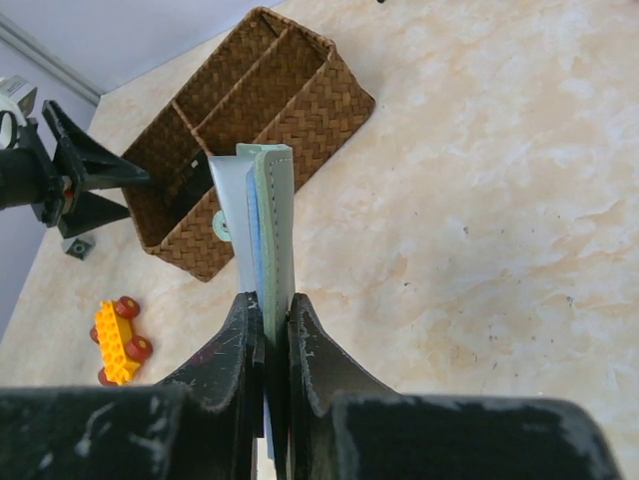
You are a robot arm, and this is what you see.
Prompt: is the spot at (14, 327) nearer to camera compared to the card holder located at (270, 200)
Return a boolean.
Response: false

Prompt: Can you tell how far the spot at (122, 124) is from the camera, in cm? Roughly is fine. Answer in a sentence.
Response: The depth of the spot at (122, 124) is 75 centimetres.

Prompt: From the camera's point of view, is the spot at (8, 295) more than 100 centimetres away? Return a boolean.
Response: false

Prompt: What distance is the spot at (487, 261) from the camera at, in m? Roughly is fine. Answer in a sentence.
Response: The range from the camera to the spot at (487, 261) is 0.32 metres.

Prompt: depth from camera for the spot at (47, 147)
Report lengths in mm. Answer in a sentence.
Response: The spot at (47, 147) sits 418 millimetres from the camera.

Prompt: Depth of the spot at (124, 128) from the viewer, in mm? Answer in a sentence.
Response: The depth of the spot at (124, 128) is 742 millimetres.

